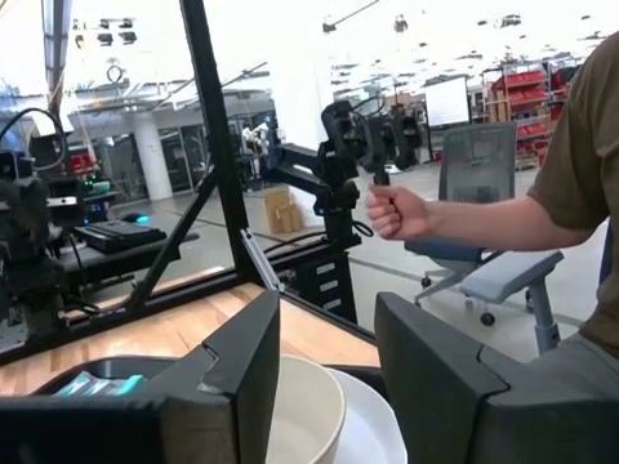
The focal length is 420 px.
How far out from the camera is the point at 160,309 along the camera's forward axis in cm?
72.2

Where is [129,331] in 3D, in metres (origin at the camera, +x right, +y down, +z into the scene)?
(-0.292, 0.162, 0.660)

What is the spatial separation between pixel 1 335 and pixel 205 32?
1.933 feet

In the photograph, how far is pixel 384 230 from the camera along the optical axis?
2.103 feet

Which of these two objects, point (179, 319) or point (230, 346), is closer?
point (230, 346)

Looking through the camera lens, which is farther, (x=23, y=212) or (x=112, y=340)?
(x=112, y=340)

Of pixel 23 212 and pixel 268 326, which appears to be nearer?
pixel 268 326

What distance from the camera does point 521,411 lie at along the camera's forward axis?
0.051 meters

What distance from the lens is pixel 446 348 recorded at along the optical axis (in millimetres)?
74

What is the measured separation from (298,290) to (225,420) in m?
0.804

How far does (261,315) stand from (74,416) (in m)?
0.055

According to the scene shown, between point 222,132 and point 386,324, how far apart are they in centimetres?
67.6

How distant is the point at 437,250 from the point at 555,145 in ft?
5.059

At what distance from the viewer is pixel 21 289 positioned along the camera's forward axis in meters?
0.588

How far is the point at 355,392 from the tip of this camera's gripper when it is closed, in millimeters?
312

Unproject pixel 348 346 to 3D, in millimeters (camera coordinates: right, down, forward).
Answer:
(48, 141, 517)

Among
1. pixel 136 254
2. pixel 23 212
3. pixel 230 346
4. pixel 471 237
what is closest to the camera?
pixel 230 346

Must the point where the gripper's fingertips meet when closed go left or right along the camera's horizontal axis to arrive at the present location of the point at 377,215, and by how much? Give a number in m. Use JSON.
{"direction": "right", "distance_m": 0.097}

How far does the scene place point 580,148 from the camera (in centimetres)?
53.4

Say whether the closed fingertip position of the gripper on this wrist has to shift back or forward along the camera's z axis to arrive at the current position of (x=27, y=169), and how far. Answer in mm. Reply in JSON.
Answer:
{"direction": "forward", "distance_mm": 397}

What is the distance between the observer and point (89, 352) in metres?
0.609

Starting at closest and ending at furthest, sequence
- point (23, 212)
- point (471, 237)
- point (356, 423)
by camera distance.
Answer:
point (356, 423), point (23, 212), point (471, 237)

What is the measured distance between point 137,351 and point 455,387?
0.615 meters

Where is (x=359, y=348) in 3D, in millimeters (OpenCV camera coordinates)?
(59, 141, 507)

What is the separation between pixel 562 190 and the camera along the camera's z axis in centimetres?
57.3

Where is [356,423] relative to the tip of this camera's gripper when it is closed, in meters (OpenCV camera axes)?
(0.037, 0.150, 0.261)

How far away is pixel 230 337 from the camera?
0.076 meters
